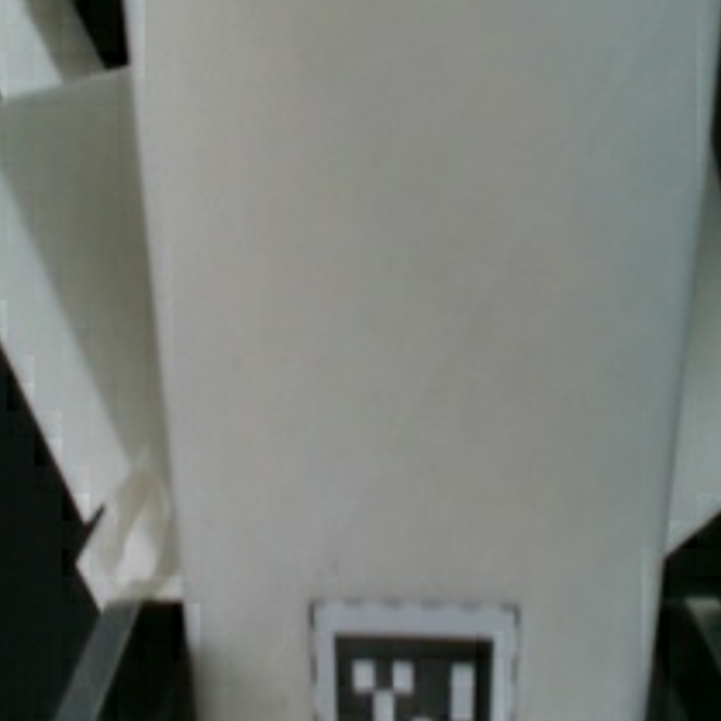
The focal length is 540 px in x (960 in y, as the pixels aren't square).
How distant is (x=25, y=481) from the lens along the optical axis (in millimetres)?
263

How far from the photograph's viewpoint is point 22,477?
0.263 metres

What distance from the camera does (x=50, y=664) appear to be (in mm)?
286

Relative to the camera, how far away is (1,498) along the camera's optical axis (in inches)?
10.46

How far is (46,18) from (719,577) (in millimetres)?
320

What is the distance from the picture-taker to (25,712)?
0.965 feet

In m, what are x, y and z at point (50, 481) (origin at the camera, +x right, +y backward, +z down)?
(-0.147, -0.263, 0.032)

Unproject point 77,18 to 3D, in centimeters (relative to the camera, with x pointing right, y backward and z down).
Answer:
(-11.0, -21.4, -7.5)

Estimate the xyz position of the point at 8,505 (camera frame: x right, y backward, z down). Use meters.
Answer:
(-0.169, -0.266, 0.039)

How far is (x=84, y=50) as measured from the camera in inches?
8.33

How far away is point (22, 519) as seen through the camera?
268 mm

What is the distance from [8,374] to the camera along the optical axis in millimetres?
251

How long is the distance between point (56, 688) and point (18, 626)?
0.087ft

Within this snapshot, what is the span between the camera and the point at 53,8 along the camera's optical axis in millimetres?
205
